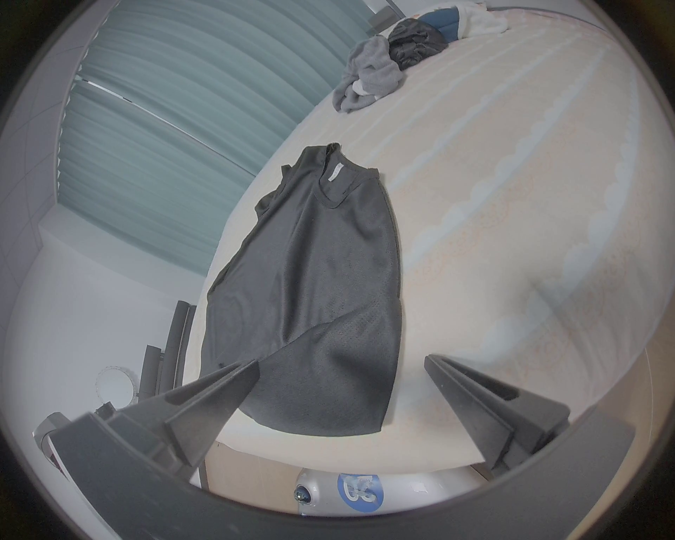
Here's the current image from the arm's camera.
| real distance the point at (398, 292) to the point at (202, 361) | 53.8 cm |
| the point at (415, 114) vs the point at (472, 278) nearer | The point at (472, 278) |
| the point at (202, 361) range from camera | 38.9 cm |
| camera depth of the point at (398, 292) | 11.8 cm |
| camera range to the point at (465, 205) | 10.5 cm |
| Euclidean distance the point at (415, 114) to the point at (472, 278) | 22.7 cm |
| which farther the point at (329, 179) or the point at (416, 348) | The point at (329, 179) |
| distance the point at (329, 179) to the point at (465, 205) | 20.4 cm |
